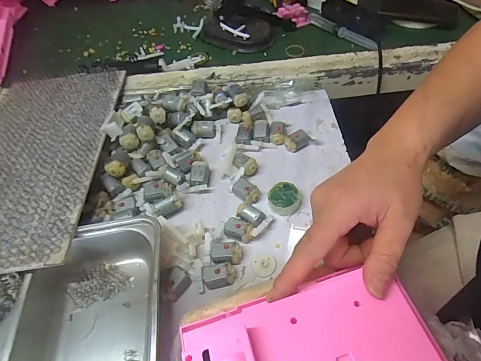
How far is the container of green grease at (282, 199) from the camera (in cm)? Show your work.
Opposite edges: (284, 181), (284, 216)
Physical size ≈ 3.7 cm
Size in the image = 216 - 181 = 35 px
Focal length ≈ 320 px
Distance from the camera = focal length · physical size / size in the image = 320 · 3.7 / 35 = 33.8 cm
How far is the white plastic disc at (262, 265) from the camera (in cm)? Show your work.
Opposite edges: (250, 265), (277, 265)
Physical size ≈ 2.5 cm
Size in the image = 277 - 250 = 27 px
Distance from the camera = focal length · physical size / size in the image = 320 · 2.5 / 27 = 29.6 cm
